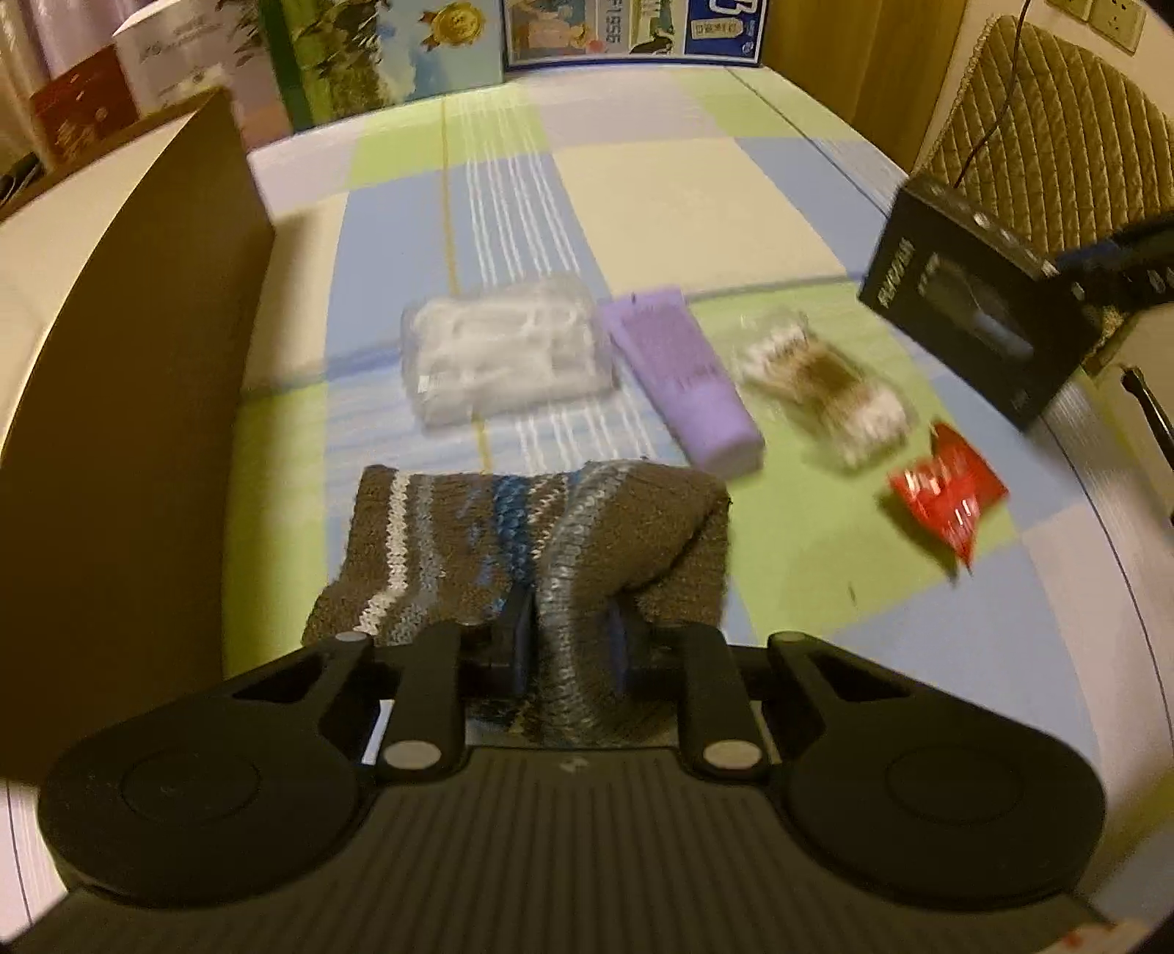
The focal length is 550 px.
If the camera photo were rotated 360 degrees, which side of the grey knitted sock at (528,543) would the red packet at (947,494) appear on: left or right? right
Was the camera aimed too far left to have the cotton swab bag at (822,385) centred? yes
For someone facing the lens head-on, which arm, left or right, would have to reach across their body to touch the brown cardboard box at (139,409)? left
Using top-left origin pixel coordinates, which of the grey knitted sock at (528,543) or the purple tube at (678,374) has the maximum vertical coordinate? the grey knitted sock
If a push sent the purple tube at (678,374) sliding away from the red packet at (947,494), which direction would it head from the camera's viewpoint, left or right? left
